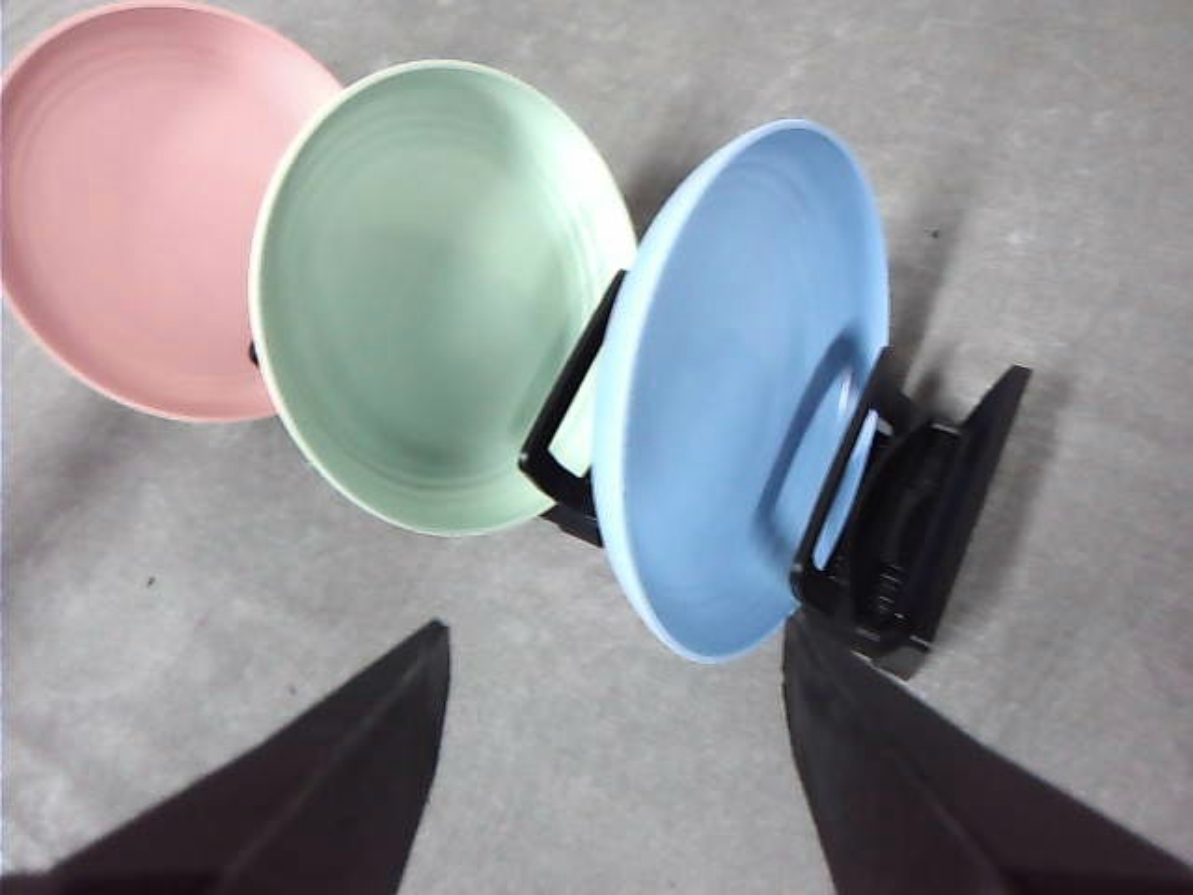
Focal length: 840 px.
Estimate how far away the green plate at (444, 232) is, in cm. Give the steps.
Physical span ~ 18.9 cm
Opposite edges: (357, 502), (500, 72)
Span in the image = sqrt((500 - 357)**2 + (502 - 72)**2) = 453 px
Depth = focal length * physical span / span in the image = 840 * 18.9 / 453 = 35.0 cm
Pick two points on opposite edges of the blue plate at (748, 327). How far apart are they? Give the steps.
Physical span ~ 18.2 cm
Opposite edges: (648, 626), (817, 126)
Span in the image = sqrt((817 - 648)**2 + (626 - 126)**2) = 528 px
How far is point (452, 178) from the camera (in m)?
0.373
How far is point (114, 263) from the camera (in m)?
0.407
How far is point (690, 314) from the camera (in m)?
0.303
